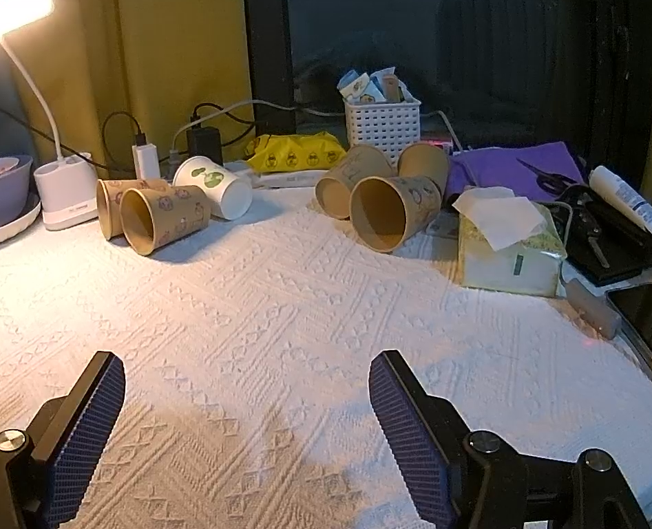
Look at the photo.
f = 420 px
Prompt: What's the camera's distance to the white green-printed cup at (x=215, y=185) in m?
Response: 0.472 m

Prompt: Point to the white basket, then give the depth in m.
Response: (x=381, y=123), 0.542 m

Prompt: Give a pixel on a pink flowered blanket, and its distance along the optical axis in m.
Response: Can't see any pink flowered blanket

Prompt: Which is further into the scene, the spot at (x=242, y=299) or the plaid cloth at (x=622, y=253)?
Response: Not found

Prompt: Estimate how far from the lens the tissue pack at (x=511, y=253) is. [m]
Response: 0.328 m

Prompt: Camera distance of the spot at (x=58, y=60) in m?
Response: 0.434 m

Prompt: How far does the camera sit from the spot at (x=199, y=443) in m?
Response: 0.224 m

